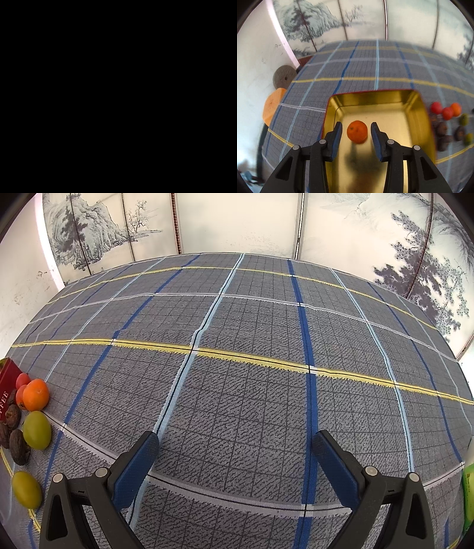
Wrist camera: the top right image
Q: How wide does the orange mandarin @ (357, 131) measure, in m? Digits only.
A: 0.037
Q: Estimate the distance that separates the gold tin tray @ (419, 119) and the orange mandarin @ (357, 131). Measure in m. Digits only.
A: 0.122
